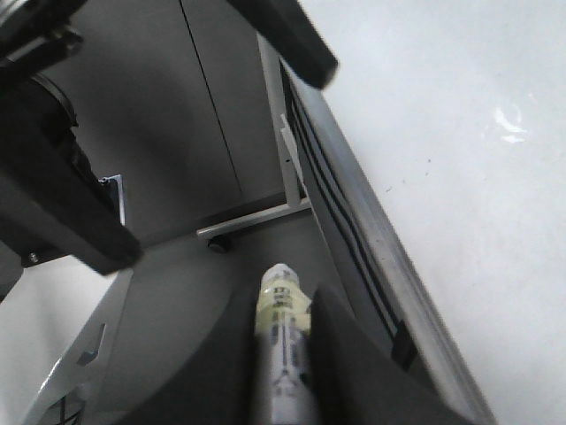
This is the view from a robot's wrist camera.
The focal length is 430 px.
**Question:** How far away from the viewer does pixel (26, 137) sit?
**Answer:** Maybe 127 millimetres.

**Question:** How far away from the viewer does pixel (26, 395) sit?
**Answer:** Maybe 372 millimetres.

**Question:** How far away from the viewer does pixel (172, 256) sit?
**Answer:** Maybe 1289 millimetres.

